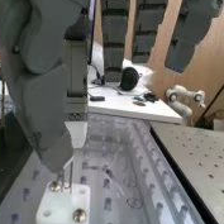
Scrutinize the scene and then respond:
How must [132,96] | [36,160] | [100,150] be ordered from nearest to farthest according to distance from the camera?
[36,160], [100,150], [132,96]

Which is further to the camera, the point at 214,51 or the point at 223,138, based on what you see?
the point at 214,51

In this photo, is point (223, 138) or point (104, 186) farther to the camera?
point (223, 138)

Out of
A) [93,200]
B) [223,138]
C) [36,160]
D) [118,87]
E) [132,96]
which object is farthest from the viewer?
[118,87]

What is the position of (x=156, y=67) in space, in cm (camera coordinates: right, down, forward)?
(66.6, -50.3, 265.6)

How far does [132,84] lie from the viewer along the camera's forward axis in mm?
941

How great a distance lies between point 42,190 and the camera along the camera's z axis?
157mm

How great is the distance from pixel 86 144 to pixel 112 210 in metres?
0.105

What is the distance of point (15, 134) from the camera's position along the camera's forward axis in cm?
21.9

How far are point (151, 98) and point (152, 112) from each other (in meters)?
0.170

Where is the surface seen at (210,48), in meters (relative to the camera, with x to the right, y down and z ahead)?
(1.533, -0.742, 2.761)

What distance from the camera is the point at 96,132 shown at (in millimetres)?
290

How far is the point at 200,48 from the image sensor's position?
273.2 centimetres

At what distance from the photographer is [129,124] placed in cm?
34.5

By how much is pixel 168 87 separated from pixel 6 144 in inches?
108.88

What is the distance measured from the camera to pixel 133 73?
0.935 metres

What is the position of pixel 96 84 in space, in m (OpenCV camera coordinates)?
(-0.088, -0.120, 0.999)

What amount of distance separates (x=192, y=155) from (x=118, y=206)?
6.65 inches

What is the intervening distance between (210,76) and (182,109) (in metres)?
0.751

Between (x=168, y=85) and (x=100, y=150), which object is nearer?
(x=100, y=150)

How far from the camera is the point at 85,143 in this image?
24.9 centimetres

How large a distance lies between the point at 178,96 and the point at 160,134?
8.209ft

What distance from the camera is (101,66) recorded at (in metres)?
1.017
